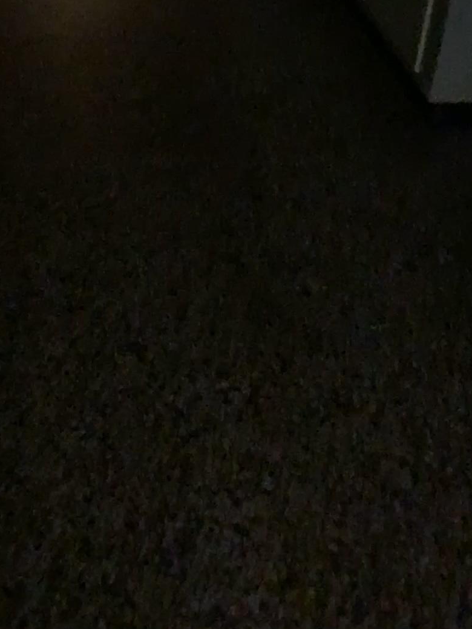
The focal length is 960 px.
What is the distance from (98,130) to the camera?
9.51ft

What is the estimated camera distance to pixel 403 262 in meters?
2.43

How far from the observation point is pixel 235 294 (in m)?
2.26

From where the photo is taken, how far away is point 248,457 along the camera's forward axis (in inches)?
72.5

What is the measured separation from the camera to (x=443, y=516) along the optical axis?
69.4 inches

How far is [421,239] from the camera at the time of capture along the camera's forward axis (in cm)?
253

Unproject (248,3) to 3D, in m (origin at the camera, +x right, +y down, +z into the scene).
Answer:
(0.05, -1.27, 3.91)

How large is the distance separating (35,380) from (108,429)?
0.21 m

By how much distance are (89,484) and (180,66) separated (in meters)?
1.97

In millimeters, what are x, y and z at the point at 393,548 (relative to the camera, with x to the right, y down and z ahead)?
(272, 404, 1696)

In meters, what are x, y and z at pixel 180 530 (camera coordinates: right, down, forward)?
(-0.10, 0.38, 1.69)

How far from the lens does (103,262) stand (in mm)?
2327

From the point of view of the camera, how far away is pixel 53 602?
1.55m

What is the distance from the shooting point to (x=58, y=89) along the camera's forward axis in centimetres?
312
